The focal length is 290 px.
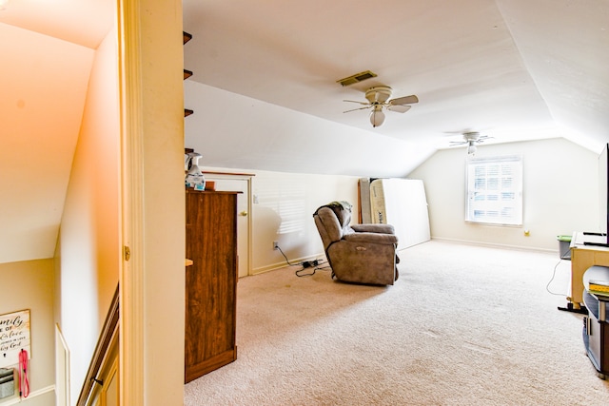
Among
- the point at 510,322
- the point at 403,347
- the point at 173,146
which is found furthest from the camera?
the point at 510,322

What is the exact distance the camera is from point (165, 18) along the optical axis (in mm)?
1074

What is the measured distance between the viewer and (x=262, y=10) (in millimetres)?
1676

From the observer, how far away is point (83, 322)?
7.30 ft

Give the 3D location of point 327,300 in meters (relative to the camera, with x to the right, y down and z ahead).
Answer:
(0.26, 1.09, 3.26)

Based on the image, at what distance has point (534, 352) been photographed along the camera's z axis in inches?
87.7

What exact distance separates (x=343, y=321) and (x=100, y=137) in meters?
2.40

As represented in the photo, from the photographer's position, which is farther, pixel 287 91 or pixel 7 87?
pixel 287 91

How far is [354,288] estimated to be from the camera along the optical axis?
3.67 metres

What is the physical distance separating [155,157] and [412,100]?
243 centimetres

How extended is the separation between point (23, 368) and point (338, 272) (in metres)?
3.75

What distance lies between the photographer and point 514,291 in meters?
3.55

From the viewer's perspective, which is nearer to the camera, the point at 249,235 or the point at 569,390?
the point at 569,390

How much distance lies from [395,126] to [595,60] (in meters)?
2.93

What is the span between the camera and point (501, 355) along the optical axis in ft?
7.17

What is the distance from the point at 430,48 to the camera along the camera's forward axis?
215 centimetres

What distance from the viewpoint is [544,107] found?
3.57 m

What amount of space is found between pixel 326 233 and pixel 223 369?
2.16 m

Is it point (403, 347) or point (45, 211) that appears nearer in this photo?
point (403, 347)

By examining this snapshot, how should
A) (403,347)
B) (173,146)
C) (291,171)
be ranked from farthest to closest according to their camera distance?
(291,171)
(403,347)
(173,146)

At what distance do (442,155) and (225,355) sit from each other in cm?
646

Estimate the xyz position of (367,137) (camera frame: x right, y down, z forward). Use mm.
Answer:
(1076, -1117, 4992)

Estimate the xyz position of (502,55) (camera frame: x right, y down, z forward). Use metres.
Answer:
(1.52, -1.13, 2.24)
